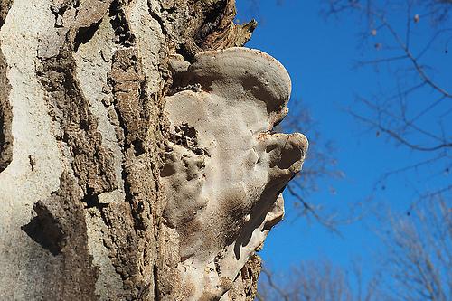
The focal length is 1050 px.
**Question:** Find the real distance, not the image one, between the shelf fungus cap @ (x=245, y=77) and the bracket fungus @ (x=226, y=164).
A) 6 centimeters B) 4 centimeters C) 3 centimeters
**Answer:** A)

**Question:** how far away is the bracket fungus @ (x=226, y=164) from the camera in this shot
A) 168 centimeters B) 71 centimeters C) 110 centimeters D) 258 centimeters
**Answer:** B)

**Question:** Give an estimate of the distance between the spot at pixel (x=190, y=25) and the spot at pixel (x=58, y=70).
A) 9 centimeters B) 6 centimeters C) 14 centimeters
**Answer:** C)

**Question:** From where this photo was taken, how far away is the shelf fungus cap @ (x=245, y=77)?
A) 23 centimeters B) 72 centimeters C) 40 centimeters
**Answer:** B)

